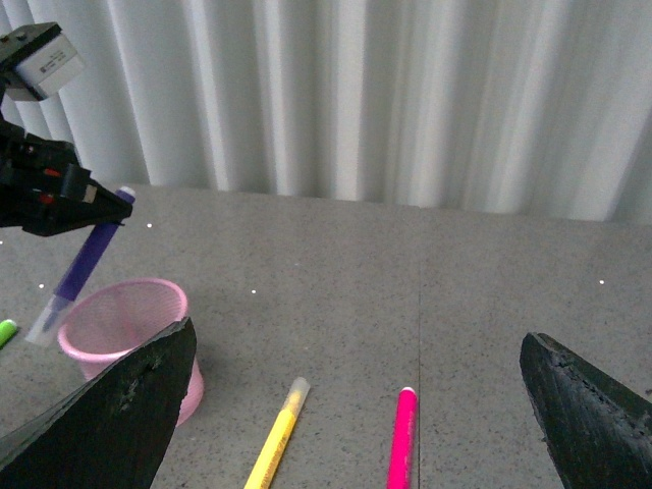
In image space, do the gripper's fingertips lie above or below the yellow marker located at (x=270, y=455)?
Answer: Above
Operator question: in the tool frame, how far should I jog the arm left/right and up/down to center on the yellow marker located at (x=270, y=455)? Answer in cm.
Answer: Left by 4.9 centimetres; down by 21.0 centimetres
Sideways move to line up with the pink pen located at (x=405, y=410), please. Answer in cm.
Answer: Right by 5.7 centimetres
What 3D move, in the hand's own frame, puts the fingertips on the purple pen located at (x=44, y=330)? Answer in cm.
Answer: Left by 21.7 centimetres; down by 13.2 centimetres; forward by 15.1 centimetres
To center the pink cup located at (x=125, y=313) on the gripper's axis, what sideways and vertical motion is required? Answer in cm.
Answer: Left by 18.0 centimetres; down by 15.1 centimetres
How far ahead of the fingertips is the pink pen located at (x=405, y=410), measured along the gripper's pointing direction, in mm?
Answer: Approximately 146 millimetres
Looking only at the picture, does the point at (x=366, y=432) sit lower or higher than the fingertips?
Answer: Lower
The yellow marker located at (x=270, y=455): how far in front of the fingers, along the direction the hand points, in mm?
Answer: Approximately 105 millimetres
